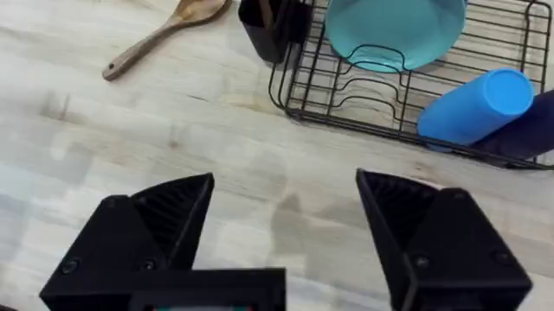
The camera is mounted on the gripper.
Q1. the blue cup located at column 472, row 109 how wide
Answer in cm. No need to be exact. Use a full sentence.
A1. The estimated width of the blue cup located at column 472, row 109 is 7 centimetres.

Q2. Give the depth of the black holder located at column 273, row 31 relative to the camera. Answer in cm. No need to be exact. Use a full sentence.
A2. In camera coordinates, the black holder located at column 273, row 31 has a depth of 40 centimetres.

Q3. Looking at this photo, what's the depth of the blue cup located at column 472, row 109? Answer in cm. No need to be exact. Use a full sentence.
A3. In camera coordinates, the blue cup located at column 472, row 109 has a depth of 34 centimetres.

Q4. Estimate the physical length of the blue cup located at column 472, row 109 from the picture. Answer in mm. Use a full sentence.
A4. Lengthwise, the blue cup located at column 472, row 109 comes in at around 137 millimetres.

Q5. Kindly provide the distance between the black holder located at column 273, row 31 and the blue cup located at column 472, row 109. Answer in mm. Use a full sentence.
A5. As the crow flies, the black holder located at column 273, row 31 to the blue cup located at column 472, row 109 is 247 millimetres.

